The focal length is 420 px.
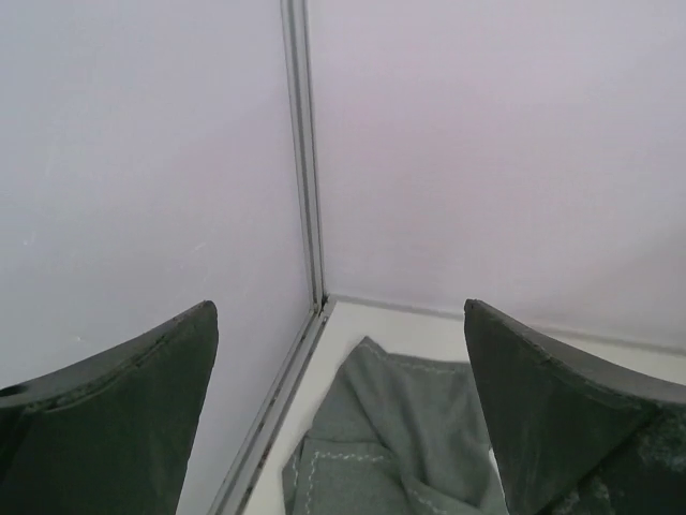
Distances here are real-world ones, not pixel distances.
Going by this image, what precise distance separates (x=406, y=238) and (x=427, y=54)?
318mm

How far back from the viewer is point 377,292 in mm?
875

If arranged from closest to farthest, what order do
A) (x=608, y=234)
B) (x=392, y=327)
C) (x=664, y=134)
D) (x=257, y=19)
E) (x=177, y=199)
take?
1. (x=177, y=199)
2. (x=257, y=19)
3. (x=664, y=134)
4. (x=608, y=234)
5. (x=392, y=327)

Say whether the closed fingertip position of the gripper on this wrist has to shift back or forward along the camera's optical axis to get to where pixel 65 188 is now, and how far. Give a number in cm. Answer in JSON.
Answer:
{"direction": "forward", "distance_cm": 16.0}

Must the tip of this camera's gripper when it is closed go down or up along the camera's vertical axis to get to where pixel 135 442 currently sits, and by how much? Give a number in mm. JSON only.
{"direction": "down", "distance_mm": 22}

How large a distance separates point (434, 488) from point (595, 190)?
1.650ft

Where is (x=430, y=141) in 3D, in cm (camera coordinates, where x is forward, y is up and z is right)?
(66.0, 18.6, 13.4)

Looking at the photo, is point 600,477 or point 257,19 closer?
point 600,477

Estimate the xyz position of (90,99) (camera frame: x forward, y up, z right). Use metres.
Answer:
(0.316, 0.122, -0.195)

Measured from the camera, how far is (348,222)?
0.789 m

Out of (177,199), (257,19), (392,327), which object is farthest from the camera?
(392,327)

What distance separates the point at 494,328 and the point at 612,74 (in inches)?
23.24

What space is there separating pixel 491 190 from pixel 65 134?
588 mm

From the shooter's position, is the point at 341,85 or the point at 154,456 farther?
the point at 341,85

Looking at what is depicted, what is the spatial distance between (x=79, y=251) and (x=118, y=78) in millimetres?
144

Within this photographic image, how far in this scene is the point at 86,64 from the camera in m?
0.306

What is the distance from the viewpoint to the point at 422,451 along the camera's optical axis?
1.963ft

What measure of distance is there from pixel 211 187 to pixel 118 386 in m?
0.441

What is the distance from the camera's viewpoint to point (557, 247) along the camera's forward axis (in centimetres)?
71.9

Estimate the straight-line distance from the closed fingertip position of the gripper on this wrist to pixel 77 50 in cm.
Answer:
29.5

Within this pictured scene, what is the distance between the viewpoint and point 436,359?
0.762 meters

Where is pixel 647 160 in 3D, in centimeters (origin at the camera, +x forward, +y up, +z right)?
(60.2, 14.3, 44.1)

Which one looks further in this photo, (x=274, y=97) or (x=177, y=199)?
(x=274, y=97)

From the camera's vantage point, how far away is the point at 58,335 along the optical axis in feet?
1.066

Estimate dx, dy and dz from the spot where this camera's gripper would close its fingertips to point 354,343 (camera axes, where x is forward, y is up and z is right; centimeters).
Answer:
(65.4, -14.6, 1.8)

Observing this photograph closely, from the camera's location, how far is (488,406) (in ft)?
0.416

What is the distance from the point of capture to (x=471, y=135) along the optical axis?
2.100 ft
